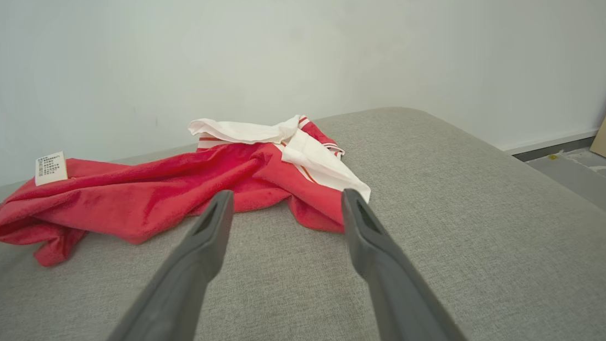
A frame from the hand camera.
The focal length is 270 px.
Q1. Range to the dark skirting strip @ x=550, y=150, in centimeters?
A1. 82.6 cm

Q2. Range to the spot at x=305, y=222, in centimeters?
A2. 22.4 cm

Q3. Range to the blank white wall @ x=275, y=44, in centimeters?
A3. 55.0 cm

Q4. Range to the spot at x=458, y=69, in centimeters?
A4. 64.9 cm

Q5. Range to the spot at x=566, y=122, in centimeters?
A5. 79.6 cm

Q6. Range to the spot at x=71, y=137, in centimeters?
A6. 54.3 cm

